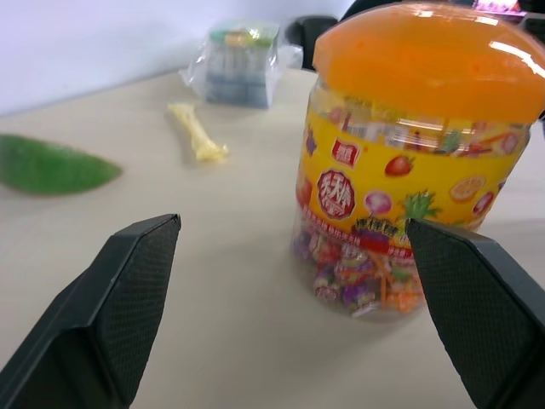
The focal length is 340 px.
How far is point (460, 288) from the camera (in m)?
0.07
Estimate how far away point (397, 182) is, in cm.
17.7
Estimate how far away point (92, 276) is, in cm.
6.4
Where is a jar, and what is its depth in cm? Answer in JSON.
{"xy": [400, 178], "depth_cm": 17.5}
